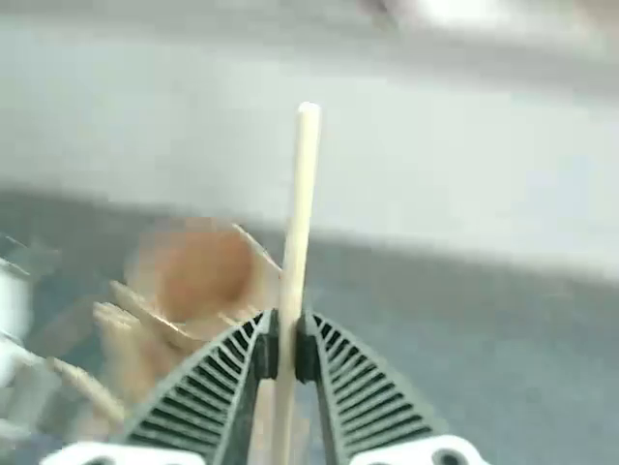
- camera-to-point at (x=110, y=194) minus camera-to-point at (x=306, y=341) (centimeters)? No need to be exact. Just the number.
= 40
- what is distance of the point at (x=271, y=369) to the camera
I need it in centimeters. No need to be exact. Just the number.
= 12
- Depth to the point at (x=68, y=112), please. I need it in centimeters. No need to be exact. Just the number.
= 44
